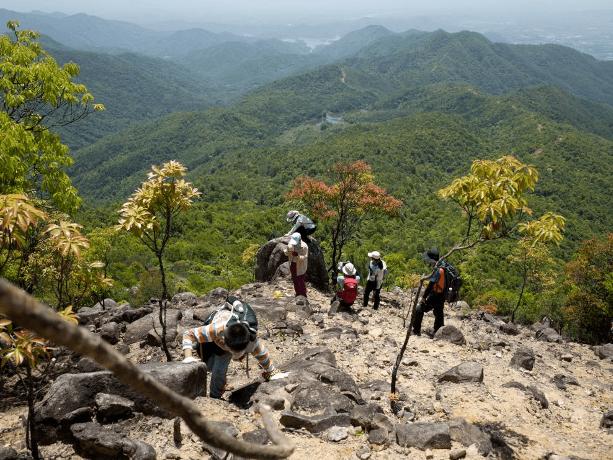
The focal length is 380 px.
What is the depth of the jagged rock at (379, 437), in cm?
514.1
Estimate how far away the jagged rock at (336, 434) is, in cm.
513.7
